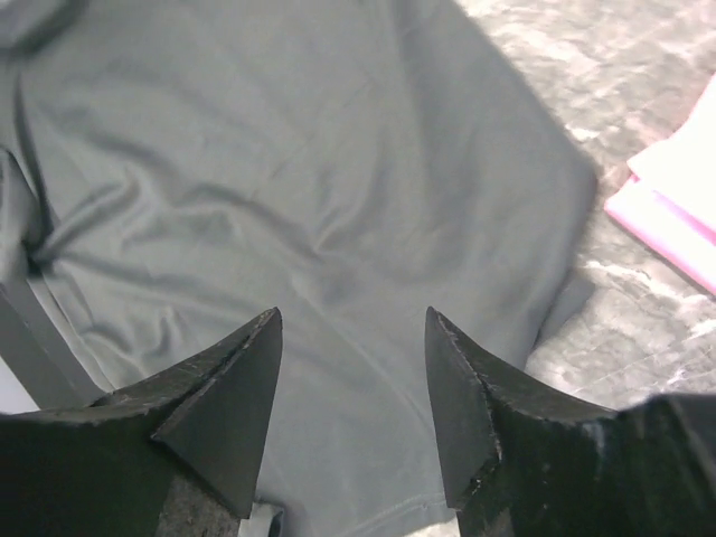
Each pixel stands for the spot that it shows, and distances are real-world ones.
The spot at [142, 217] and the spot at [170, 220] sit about 3.0 centimetres from each other.
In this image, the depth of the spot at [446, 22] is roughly 26.1 centimetres.
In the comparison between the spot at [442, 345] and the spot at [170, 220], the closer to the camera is the spot at [442, 345].
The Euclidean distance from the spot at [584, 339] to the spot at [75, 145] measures 42.2 centimetres.
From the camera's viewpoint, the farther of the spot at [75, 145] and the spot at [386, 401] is the spot at [75, 145].
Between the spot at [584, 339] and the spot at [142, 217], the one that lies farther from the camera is the spot at [142, 217].
